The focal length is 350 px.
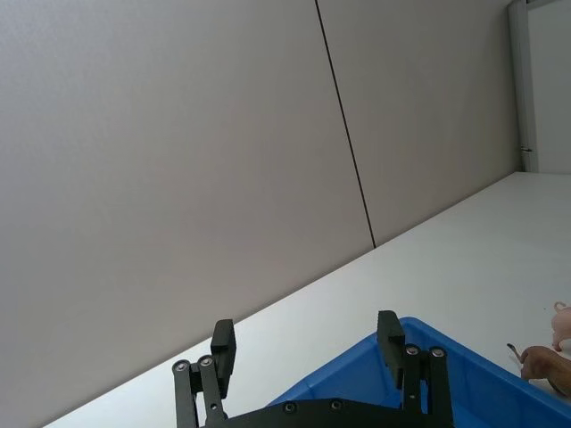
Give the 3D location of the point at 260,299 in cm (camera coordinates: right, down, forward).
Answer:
(-4.0, 14.0, 54.2)

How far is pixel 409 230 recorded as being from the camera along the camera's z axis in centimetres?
66.4

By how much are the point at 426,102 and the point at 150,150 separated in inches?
19.07

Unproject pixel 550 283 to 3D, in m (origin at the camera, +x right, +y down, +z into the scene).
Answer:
(0.333, 0.094, 0.439)

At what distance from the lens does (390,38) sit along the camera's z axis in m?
0.582

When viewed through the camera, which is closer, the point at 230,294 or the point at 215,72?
the point at 215,72

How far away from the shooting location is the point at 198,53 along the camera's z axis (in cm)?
46.6

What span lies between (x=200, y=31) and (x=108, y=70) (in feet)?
0.421

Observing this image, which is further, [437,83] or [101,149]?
[437,83]

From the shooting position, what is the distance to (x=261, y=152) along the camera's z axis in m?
0.519

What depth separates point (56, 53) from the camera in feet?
1.311

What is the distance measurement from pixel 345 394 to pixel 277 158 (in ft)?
1.099

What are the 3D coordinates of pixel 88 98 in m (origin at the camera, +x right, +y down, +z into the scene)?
(-0.239, -0.133, 0.420)

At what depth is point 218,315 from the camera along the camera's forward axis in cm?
51.6

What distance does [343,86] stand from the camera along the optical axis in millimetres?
564

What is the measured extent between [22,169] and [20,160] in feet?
0.037

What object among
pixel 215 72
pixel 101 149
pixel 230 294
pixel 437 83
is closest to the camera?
pixel 101 149

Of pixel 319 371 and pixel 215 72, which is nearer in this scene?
pixel 319 371

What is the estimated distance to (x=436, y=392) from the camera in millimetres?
139

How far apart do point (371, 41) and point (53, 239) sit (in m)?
0.542

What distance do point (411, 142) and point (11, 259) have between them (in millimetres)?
624

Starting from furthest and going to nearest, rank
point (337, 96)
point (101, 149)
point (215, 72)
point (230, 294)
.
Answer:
point (337, 96)
point (230, 294)
point (215, 72)
point (101, 149)

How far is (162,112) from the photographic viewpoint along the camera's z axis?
17.98 inches
